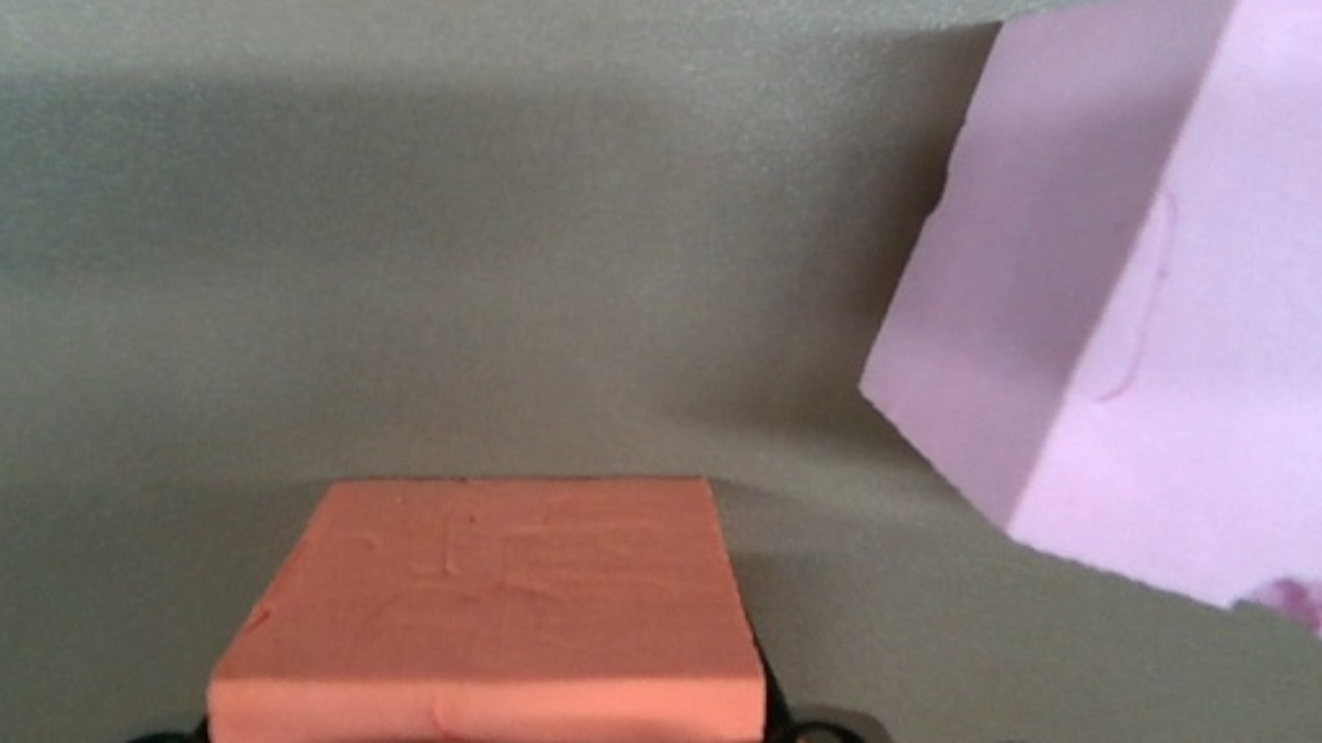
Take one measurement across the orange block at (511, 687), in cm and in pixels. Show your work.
Physical size ~ 6.0 cm
Endpoints: (211, 687), (762, 687)
Size in pixels = 762 - 211 = 551 px
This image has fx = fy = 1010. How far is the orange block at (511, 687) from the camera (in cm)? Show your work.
Depth = focal length * physical size / size in pixels = 1010 * 6.0 / 551 = 11.0 cm
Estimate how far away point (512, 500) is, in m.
0.16
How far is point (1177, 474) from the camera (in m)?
0.10
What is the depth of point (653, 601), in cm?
12.5
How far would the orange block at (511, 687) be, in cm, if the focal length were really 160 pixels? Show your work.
Depth = focal length * physical size / size in pixels = 160 * 6.0 / 551 = 1.7 cm
